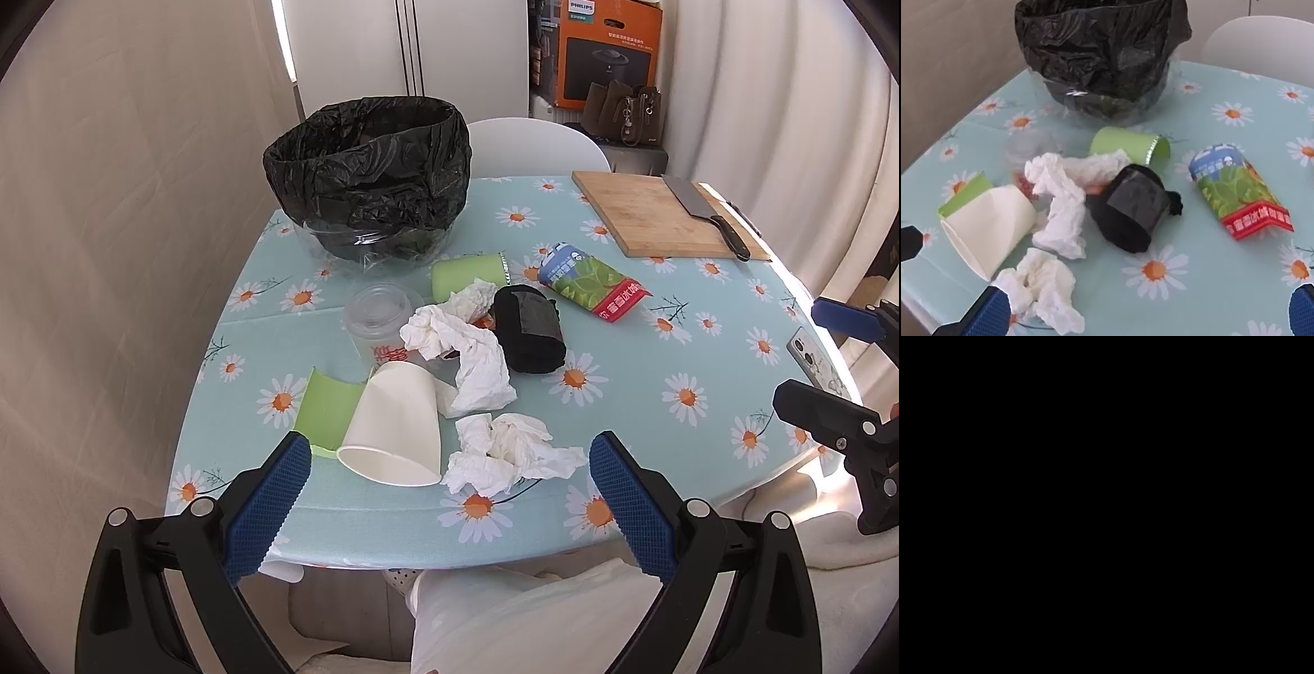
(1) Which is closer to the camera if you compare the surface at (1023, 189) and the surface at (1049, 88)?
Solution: The surface at (1023, 189).
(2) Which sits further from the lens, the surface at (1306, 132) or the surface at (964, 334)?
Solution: The surface at (1306, 132).
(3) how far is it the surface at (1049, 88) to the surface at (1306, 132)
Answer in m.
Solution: Approx. 0.384 m.
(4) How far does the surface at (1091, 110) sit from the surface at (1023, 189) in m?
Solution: Approx. 0.143 m.
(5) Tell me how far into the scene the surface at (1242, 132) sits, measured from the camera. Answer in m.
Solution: Approx. 0.468 m.
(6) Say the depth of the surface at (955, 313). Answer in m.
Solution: Approx. 0.322 m.
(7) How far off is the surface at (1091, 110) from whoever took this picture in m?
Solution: Approx. 0.467 m.
